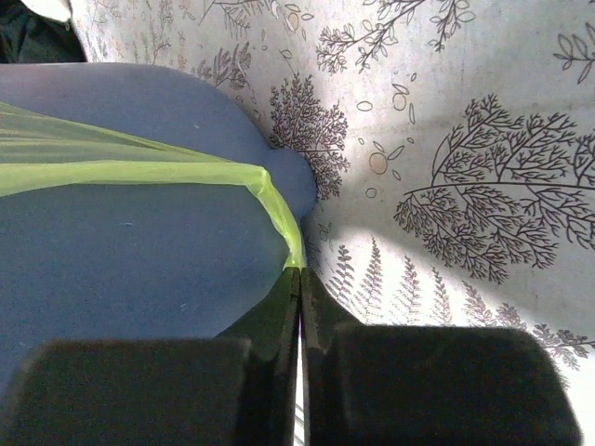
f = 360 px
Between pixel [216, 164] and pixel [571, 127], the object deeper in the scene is pixel [216, 164].
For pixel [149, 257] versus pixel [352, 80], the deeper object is pixel [352, 80].
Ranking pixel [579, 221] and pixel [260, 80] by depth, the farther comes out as pixel [260, 80].
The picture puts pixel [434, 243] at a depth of 13.5 cm.
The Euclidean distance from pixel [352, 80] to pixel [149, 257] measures 9.9 cm.
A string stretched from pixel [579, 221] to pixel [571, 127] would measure 2.5 cm.
